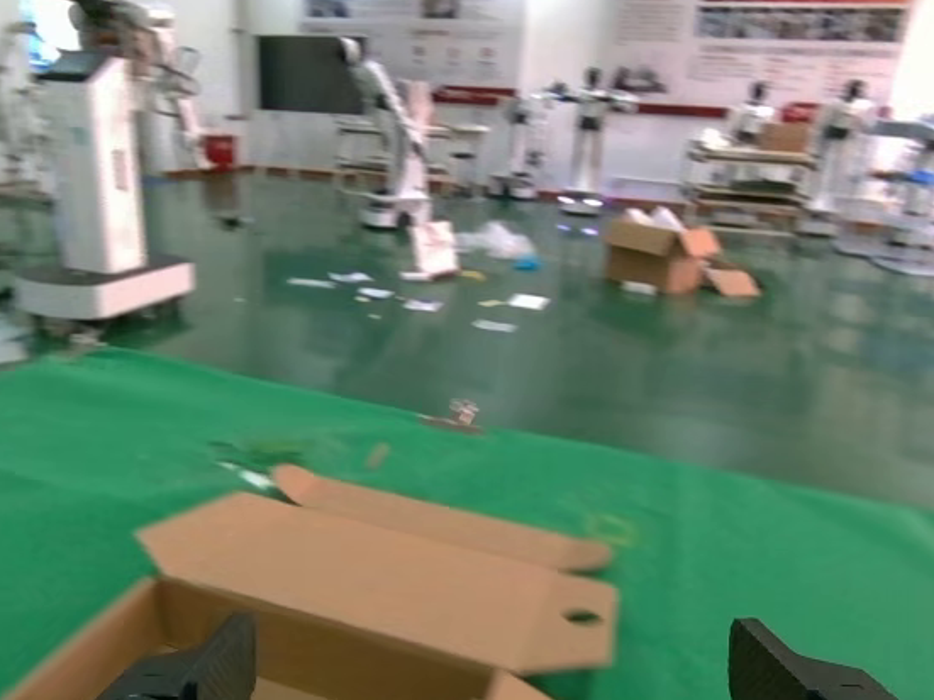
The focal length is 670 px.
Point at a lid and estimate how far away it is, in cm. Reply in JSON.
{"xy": [470, 605], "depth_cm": 43.2}
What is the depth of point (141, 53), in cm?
268.4
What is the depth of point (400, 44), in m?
6.11
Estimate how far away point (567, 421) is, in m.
2.42
